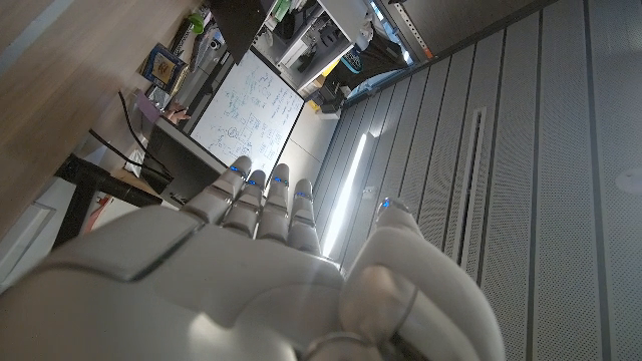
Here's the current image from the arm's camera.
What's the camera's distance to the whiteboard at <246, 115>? ~195.5 centimetres.
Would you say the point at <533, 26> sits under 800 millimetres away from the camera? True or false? False.
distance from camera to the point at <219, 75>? ~184.8 centimetres.
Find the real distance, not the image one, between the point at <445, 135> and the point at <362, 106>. ~117.4 centimetres.
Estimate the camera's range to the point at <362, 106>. ~259.4 centimetres.
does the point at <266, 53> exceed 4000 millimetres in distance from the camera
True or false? False.
